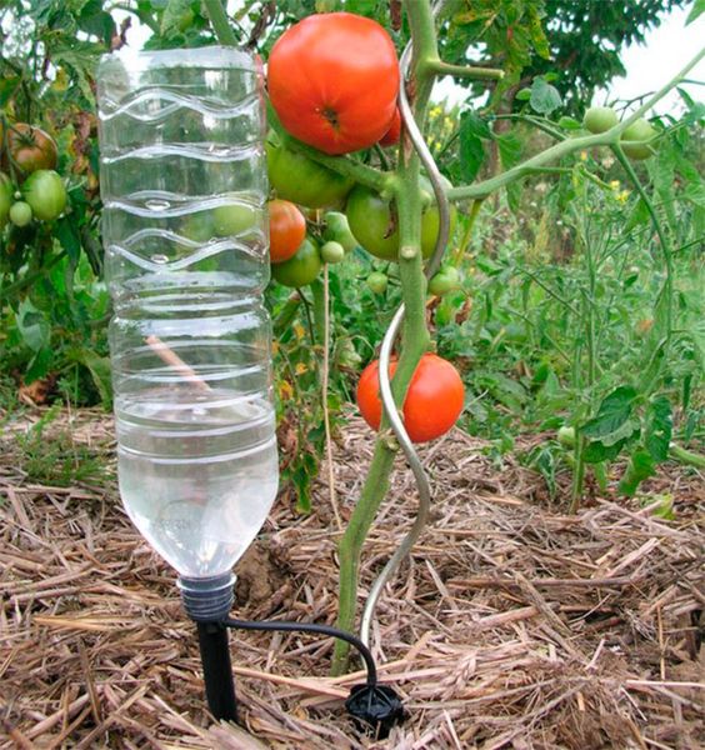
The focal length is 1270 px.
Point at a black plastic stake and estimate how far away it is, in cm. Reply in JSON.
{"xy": [218, 670], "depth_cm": 75.7}
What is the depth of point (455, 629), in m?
0.909
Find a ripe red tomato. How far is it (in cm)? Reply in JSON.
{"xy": [334, 81], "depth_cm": 65.9}
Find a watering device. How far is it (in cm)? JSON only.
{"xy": [198, 331], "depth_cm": 85.0}
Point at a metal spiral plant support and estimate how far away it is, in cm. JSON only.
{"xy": [385, 361], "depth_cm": 75.3}
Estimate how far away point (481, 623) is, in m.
0.918
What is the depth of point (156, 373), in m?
0.818
